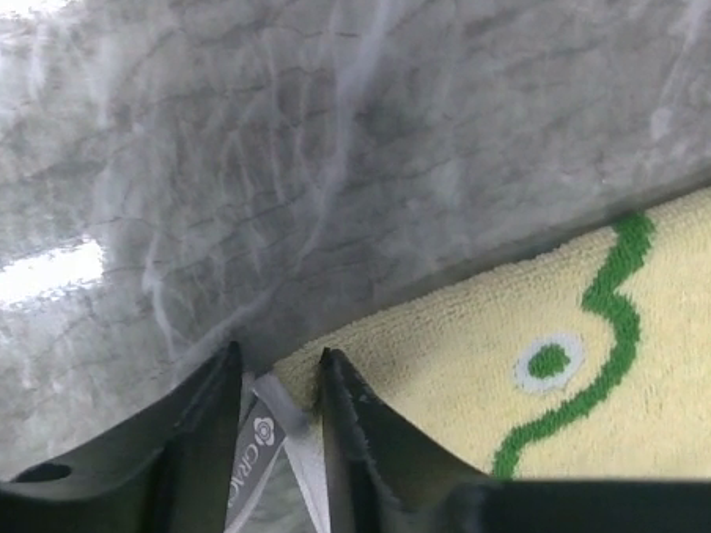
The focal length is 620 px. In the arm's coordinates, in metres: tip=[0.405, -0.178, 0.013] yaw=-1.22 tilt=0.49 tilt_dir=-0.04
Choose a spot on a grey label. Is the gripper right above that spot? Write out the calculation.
Grey label: pixel (261, 436)
Where the gripper would land: (275, 350)
Gap right in the image ≈ -0.004 m
Gap up in the image ≈ -0.025 m
Image right, in the arm's axes = (cos(yaw), sin(yaw)) = (cos(-1.22), sin(-1.22)) = (0.344, -0.939)
Image up, in the arm's axes = (-sin(yaw), cos(yaw)) = (0.939, 0.344)
Move = gap right × image right + gap up × image up = -0.004 × (0.344, -0.939) + (-0.025) × (0.939, 0.344) = (-0.025, -0.005) m
Goal = tip + move = (0.405, -0.178) + (-0.025, -0.005) = (0.380, -0.183) m
Length of the move = √((-0.025)² + (-0.005)²) = 0.025 m
Lined up (within 0.02 m)? 0.025 ≥ 0.02, so no
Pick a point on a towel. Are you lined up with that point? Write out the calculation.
Towel: pixel (642, 349)
Where the gripper would land: (275, 350)
Gap right in the image ≈ 0.097 m
Gap up in the image ≈ -0.005 m
Image right, in the arm's axes = (cos(yaw), sin(yaw)) = (cos(-1.22), sin(-1.22)) = (0.344, -0.939)
Image up, in the arm's axes = (-sin(yaw), cos(yaw)) = (0.939, 0.344)
Move = gap right × image right + gap up × image up = 0.097 × (0.344, -0.939) + (-0.005) × (0.939, 0.344) = (0.029, -0.093) m
Goal = tip + move = (0.405, -0.178) + (0.029, -0.093) = (0.434, -0.271) m
Length of the move = √(0.029² + (-0.093)²) = 0.097 m
Lined up (within 0.02 m)? 0.097 ≥ 0.02, so no
